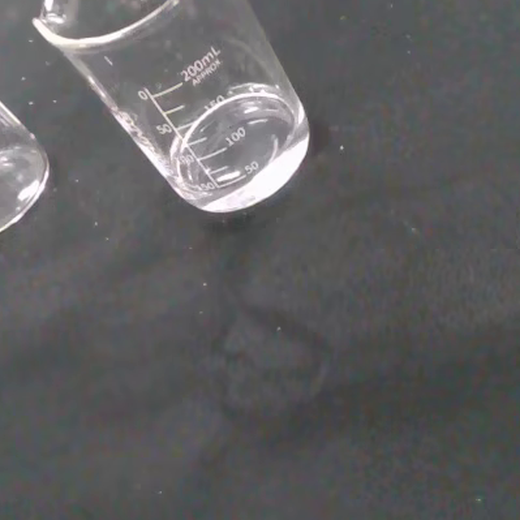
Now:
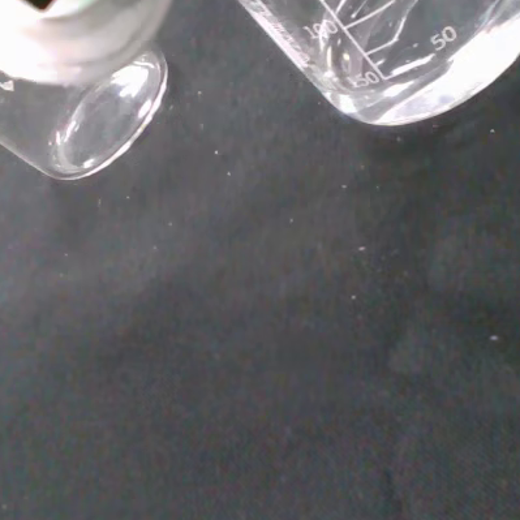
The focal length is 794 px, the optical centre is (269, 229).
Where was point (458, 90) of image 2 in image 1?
[257, 194]
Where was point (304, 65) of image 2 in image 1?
[167, 174]
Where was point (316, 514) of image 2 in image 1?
[182, 432]
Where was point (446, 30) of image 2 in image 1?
[252, 161]
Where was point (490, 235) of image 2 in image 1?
[277, 276]
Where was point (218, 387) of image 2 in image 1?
[112, 372]
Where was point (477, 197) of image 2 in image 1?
[269, 255]
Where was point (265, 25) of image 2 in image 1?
[146, 150]
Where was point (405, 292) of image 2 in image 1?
[231, 309]
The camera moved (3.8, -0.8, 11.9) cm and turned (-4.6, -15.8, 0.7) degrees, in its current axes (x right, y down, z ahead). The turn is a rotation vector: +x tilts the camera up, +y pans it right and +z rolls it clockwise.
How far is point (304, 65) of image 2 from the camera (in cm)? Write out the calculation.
Match in image 1: (167, 174)
Lens distortion: small
Without the rotation = (167, 174) rotated by (4.6, 15.8, -0.7) degrees = (386, 109)
Disparity in x = 386 − 304 = 82 px
Pixels from centre = 386 − 269 = 117 px
Depth = (focal length × move right − pixels from centre × move ahead) ÷ disparity = (794 × 3.8 − 117 × 11.9) ÷ 82 = (3017.2 − 1392.3) ÷ 82 = 1624.9 ÷ 82 = 19.8 cm
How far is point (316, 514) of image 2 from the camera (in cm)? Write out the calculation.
Match in image 1: (182, 432)
Lens distortion: small
Without the rotation = (182, 432) rotated by (4.6, 15.8, -0.7) degrees = (404, 366)
Disparity in y = 366 − 514 = -148 px
Pixels from centre = 366 − 229 = 137 px
Depth = (focal length × move down − pixels from centre × move ahead) ÷ disparity = (794 × (-0.8) − 137 × 11.9) ÷ (-148) = (-635.2 − 1630.3) ÷ (-148) = -2265.5 ÷ (-148) = 15.3 cm
